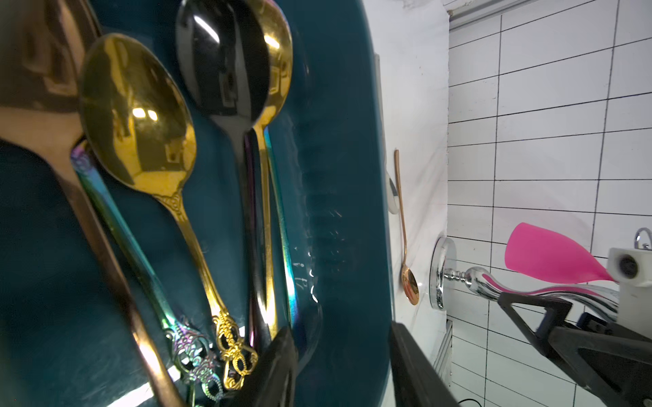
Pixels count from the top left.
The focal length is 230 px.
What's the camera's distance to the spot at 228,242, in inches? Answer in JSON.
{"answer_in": 4.8}
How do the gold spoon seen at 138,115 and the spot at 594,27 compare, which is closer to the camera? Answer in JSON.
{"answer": "gold spoon seen at 138,115"}
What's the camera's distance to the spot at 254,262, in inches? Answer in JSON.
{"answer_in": 5.2}
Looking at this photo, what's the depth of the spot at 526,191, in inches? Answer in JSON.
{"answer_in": 19.6}
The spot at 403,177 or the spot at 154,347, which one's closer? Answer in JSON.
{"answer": "spot at 154,347"}
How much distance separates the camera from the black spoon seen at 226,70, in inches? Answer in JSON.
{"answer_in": 3.7}
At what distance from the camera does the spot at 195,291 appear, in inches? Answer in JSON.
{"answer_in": 4.4}
